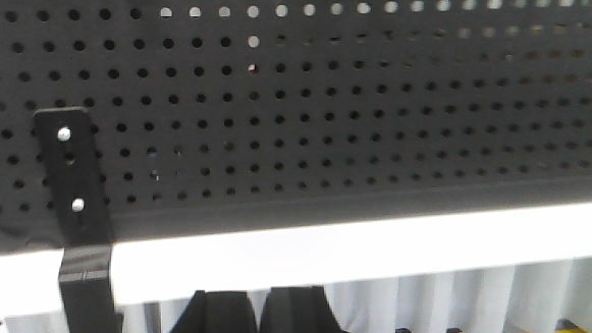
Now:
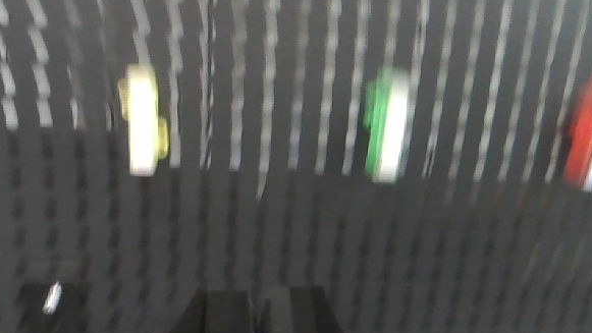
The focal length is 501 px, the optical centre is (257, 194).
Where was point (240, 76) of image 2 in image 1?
out of view
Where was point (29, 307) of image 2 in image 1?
[43, 142]
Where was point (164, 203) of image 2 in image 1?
[158, 28]
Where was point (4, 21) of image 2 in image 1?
out of view
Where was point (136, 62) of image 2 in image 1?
out of view
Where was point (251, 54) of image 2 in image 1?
out of view
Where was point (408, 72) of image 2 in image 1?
out of view
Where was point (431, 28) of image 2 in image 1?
out of view
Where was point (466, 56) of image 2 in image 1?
out of view
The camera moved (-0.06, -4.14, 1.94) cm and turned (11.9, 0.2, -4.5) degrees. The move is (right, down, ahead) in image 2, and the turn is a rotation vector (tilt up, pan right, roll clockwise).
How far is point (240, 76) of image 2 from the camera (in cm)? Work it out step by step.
Match in image 1: out of view, so can't triangulate
Estimated depth ≈ 26.3 cm
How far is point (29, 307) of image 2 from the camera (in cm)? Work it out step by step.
Match in image 1: (43, 142)
Lens distortion: small
With the camera's turn undone = (43, 142) rotated by (-11.9, -0.2, 4.5) degrees = (42, 230)
Shift in y = 230 − 307 = -77 px
Pixels from centre = 230 − 194 = 36 px
Depth = (focal length × move down − pixels from centre × move ahead) / shift = (501 × (-4.14) − 36 × 1.94) / (-77) = (-2074.14 − 69.84) / (-77) = -2143.98 / (-77) = 27.8 cm
